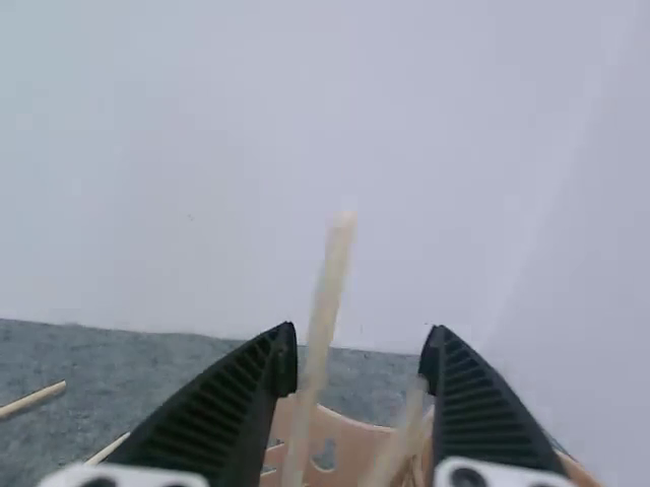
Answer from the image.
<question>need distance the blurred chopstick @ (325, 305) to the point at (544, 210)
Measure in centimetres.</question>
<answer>About 28.1 cm.</answer>
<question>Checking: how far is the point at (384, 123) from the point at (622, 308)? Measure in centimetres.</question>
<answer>About 29.9 cm.</answer>
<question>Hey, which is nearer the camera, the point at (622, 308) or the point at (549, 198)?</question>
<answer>The point at (622, 308).</answer>
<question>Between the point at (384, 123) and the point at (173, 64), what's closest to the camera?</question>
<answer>The point at (173, 64).</answer>
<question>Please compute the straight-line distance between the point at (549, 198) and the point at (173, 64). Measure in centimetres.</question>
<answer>About 42.7 cm.</answer>
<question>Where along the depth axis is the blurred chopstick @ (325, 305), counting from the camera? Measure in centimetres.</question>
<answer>About 51.5 cm.</answer>
